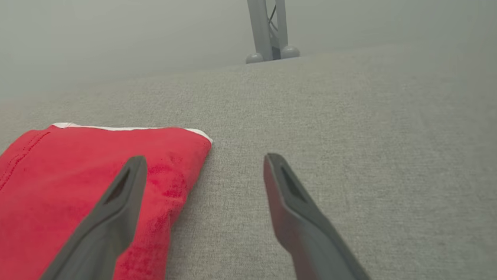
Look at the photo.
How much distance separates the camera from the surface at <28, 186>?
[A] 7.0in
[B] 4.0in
A

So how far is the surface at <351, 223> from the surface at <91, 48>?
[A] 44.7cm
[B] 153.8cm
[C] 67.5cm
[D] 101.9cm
C

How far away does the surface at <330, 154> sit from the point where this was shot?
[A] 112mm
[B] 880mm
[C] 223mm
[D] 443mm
C

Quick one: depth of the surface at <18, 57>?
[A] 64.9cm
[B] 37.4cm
A

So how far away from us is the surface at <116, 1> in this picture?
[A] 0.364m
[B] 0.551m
B

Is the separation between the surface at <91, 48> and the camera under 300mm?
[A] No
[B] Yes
A

